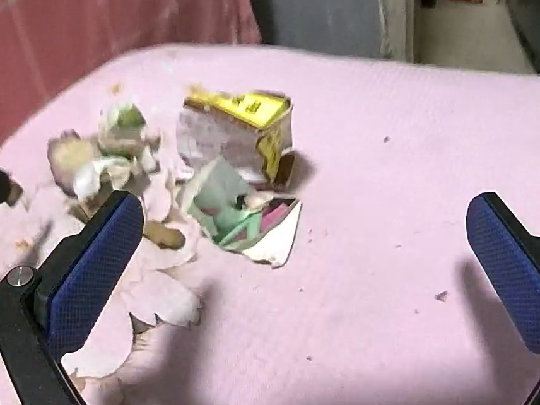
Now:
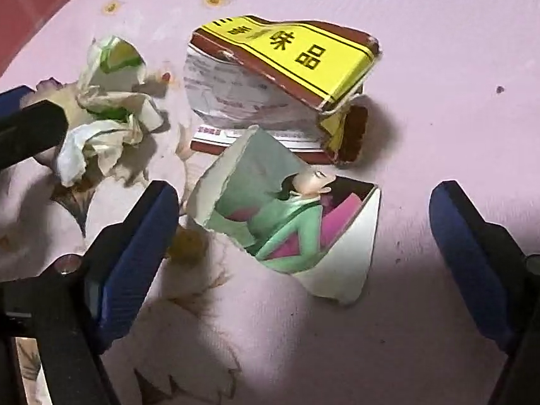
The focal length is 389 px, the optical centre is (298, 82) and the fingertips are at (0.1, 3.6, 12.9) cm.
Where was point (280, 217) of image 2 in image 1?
[236, 220]
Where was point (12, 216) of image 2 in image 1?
[30, 225]
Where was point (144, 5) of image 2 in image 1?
[141, 89]
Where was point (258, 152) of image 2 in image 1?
[221, 173]
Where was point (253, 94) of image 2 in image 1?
[220, 136]
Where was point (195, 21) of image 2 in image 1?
[182, 98]
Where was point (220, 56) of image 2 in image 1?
[201, 110]
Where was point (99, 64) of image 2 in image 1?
[116, 120]
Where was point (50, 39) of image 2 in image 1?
[62, 110]
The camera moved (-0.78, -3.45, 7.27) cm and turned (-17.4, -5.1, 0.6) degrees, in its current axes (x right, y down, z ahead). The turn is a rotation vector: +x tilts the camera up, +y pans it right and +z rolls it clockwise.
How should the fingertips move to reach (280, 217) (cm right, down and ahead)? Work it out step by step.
Same point in image 1: (236, 220)
Lens distortion: small
Corrected for the turn = (236, 220) rotated by (17.4, 5.1, -0.6) degrees = (275, 96)
Parallax in y = 96 - 217 = -121 px
Pixels from centre = 96 - 82 = 14 px
Depth = (focal length * move down - pixels from centre * move ahead) / parallax = (389 * (-3.45) - 14 * 7.27) / (-121) = (-1342.05 - 101.78) / (-121) = -1443.83 / (-121) = 11.9 cm
Right of the camera ≈ -0.6 cm
Down from the camera ≈ 4.3 cm
From the fingertips = (right, down, depth) - fingertips = (-0.6, 4.3, 11.9) - (0.1, 3.6, 12.9) = (-0.7, 0.7, -1.0) cm
If I closed now, would that point be between the fingertips? yes
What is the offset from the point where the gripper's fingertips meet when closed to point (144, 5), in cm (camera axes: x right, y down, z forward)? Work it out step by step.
Same point in image 1: (141, 89)
Lens distortion: too large to triangulate
Depth ≈ 20.3 cm
Right of the camera ≈ -8.7 cm
Down from the camera ≈ -4.3 cm
From the fingertips = (right, down, depth) - fingertips = (-8.7, -4.3, 20.3) - (0.1, 3.6, 12.9) = (-8.8, -7.9, 7.4) cm
If I closed now, would that point be between the fingertips? no
